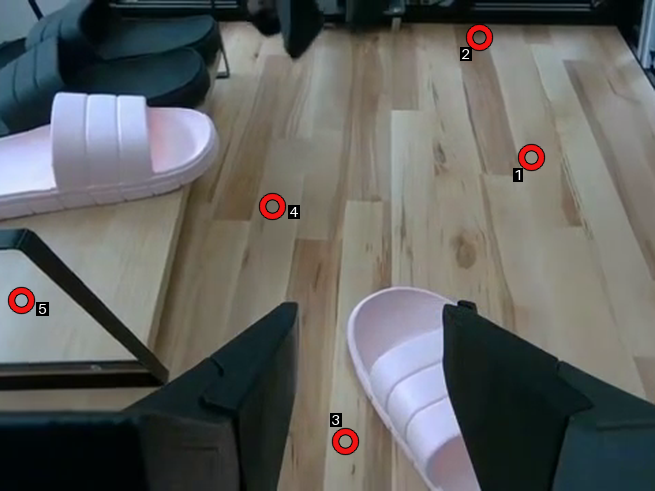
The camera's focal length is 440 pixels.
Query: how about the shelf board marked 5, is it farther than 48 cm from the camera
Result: No
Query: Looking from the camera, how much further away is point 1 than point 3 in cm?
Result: How much farther point 1 is than point 3 from the camera: 16.4 cm.
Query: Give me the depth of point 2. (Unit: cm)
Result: From the lens, point 2 is about 60.4 cm away.
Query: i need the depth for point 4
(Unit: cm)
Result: Point 4 is at a depth of 43.2 cm.
